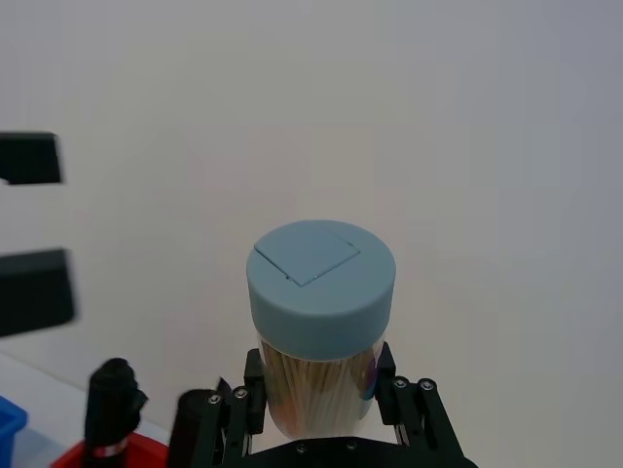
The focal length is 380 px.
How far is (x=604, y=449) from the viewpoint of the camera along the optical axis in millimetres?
350

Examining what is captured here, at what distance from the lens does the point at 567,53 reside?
31.1 centimetres

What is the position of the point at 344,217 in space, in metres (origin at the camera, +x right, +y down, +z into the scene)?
(0.035, -0.017, 0.389)

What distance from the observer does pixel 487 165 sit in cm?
34.3

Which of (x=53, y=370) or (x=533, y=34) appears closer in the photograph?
(x=533, y=34)

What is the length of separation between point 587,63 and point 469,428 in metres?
0.349

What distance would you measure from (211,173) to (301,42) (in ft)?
0.539

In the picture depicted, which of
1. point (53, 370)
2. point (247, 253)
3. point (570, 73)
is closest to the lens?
point (570, 73)

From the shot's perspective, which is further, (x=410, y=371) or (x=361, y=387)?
(x=410, y=371)

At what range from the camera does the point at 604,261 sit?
0.327 metres

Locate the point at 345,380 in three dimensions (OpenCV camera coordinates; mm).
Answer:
(11, 46, 121)

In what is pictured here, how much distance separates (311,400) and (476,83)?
1.037ft

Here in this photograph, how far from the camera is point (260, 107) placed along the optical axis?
39.7cm

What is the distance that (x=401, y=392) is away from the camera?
13.4 centimetres

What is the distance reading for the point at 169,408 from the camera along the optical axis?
1.597ft

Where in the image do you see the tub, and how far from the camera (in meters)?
(321, 293), 0.107 meters

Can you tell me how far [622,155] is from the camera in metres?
0.311

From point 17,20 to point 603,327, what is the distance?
28.47 inches
